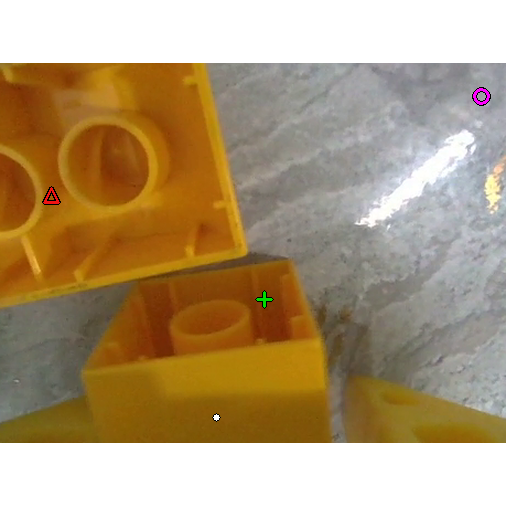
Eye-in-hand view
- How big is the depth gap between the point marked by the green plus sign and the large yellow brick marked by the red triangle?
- Approximately 0.021 m
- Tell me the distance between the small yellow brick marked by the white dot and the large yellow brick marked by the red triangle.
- Approximately 0.039 m
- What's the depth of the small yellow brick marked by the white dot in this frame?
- Approximately 0.059 m
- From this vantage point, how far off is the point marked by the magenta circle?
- Approximately 0.076 m
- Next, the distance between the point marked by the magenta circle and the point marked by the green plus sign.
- Approximately 0.053 m
